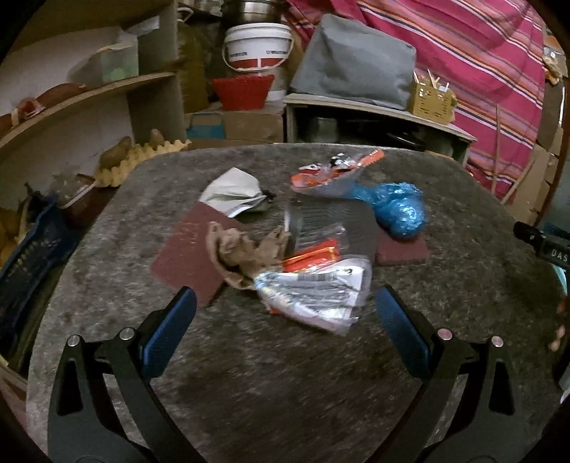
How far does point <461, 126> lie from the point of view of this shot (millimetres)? 849 millimetres or so.
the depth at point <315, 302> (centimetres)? Maybe 12.0 centimetres.
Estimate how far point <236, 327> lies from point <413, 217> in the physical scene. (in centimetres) Roughly 17.7 centimetres.
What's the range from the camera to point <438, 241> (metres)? The depth is 0.209 metres.
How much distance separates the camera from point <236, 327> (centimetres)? About 14.5 centimetres from the camera.
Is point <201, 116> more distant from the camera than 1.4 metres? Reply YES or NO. NO
